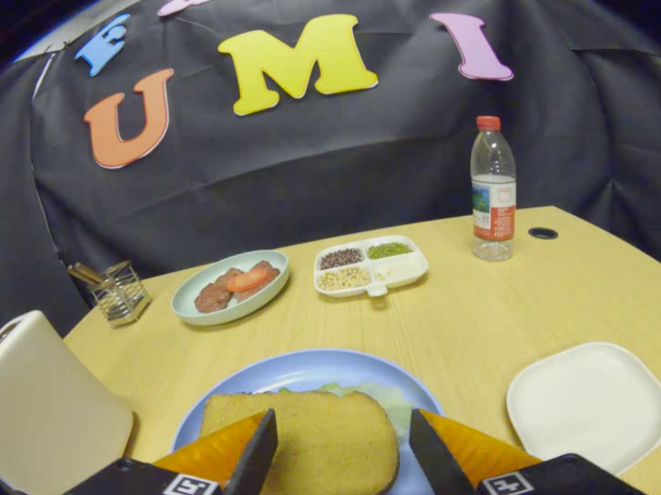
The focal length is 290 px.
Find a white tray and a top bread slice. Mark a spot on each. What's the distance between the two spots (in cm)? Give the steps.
White tray: at (389, 278), depth ≈ 38.7 cm
Top bread slice: at (336, 458), depth ≈ 13.8 cm
Gap in the image plane ≈ 13.7 cm
Depth gap = 38.7 − 13.8 = 24.9 cm
Distance = √(gap in the image plane² + depth gap²) = √(13.7² + 24.9²) = 28.4 cm
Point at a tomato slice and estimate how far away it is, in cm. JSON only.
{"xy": [251, 278], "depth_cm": 44.1}
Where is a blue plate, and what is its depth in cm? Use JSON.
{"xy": [303, 369], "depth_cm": 24.9}
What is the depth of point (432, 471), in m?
0.098
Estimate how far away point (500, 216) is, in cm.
35.4
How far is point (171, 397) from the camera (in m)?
0.256
